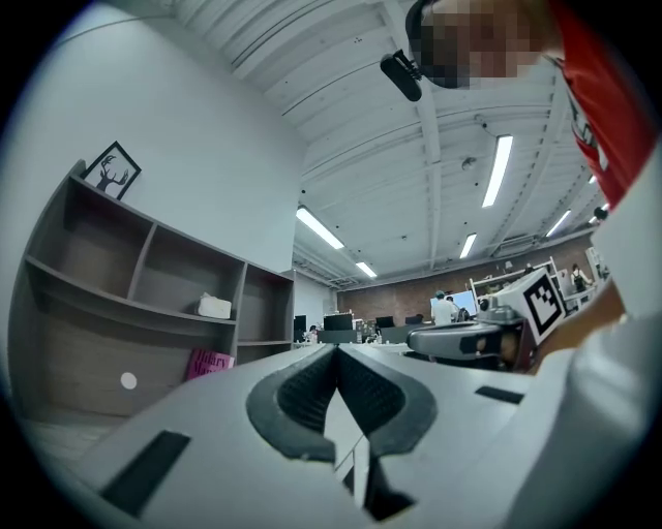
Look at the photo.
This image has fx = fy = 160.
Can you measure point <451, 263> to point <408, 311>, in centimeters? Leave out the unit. 207.9
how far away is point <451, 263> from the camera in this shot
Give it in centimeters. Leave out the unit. 424.2
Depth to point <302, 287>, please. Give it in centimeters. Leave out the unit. 433.8
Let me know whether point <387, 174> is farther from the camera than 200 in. no
